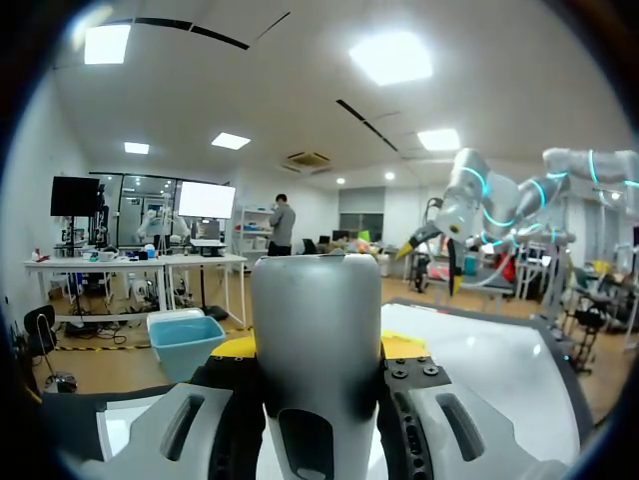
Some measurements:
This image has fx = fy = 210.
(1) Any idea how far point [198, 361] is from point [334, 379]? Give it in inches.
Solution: approximately 57.8 inches
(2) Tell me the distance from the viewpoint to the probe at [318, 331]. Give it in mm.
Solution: approximately 66 millimeters
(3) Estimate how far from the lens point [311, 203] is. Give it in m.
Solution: approximately 5.998 meters
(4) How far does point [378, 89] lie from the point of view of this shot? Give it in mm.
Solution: approximately 1794 millimeters
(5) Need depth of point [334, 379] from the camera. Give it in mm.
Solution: approximately 65 millimeters
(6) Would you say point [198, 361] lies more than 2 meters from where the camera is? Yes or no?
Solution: no
